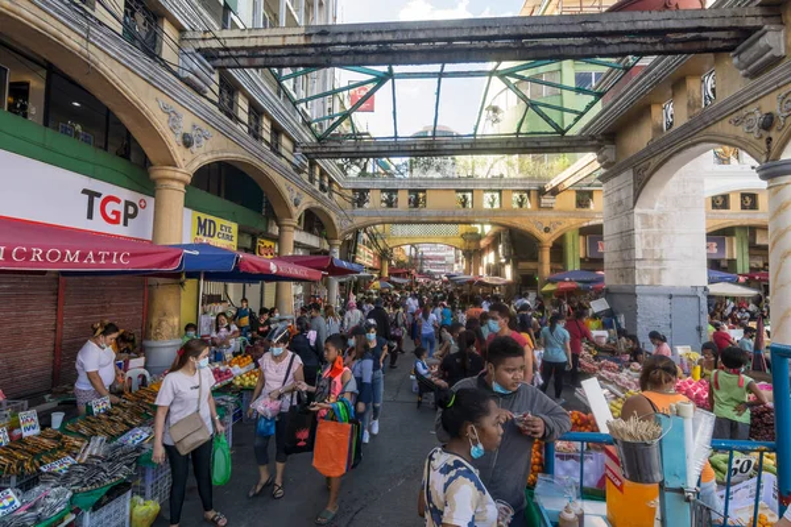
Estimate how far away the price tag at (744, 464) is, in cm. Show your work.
Edges: (732, 462), (756, 462)
Real span ≈ 24.6 cm
Span in pixels = 756 − 732 = 24 px
Focal length ≈ 400 px
Distance = focal length × real span ÷ span in pixels = 400 × 24.6 ÷ 24 = 410.0 cm
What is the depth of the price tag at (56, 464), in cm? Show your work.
Edges: (41, 472), (74, 459)
Real span ≈ 33.2 cm
Span in pixels = √((74 − 41)² + (472 − 459)²) = 35 px
Distance = focal length × real span ÷ span in pixels = 400 × 33.2 ÷ 35 = 379.4 cm
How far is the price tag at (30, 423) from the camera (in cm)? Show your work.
Edges: (26, 410), (31, 435)
Real span ≈ 27.5 cm
Span in pixels = √((31 − 26)² + (435 − 410)²) = 25 px
Distance = focal length × real span ÷ span in pixels = 400 × 27.5 ÷ 25 = 440.0 cm
